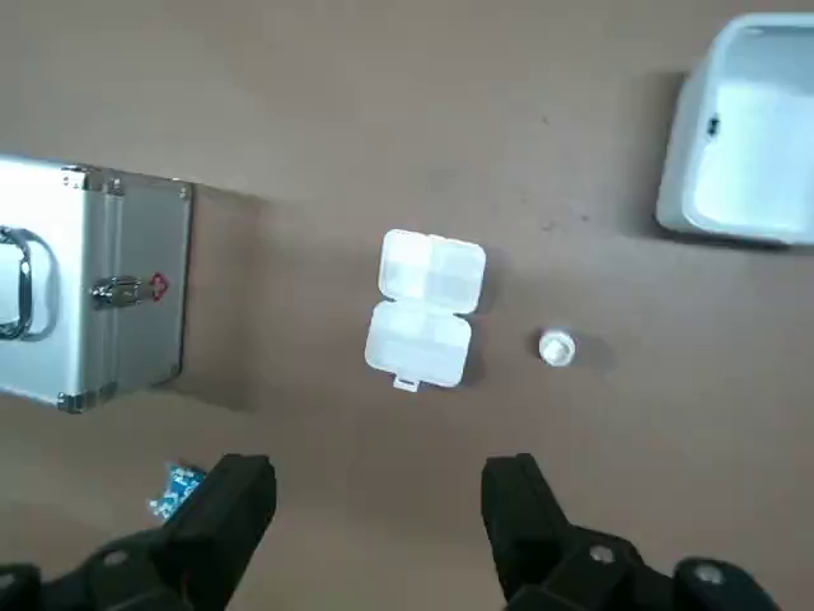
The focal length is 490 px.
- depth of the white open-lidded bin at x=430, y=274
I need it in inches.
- Estimated at 20.4 in.
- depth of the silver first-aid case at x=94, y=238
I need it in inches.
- Estimated at 18.6 in.
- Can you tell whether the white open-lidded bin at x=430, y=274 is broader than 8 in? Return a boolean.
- False
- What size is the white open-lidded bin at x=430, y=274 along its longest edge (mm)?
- I'd say 164 mm.
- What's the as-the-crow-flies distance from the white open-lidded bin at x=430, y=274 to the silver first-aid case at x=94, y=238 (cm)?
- Around 33.2 cm, point to point.
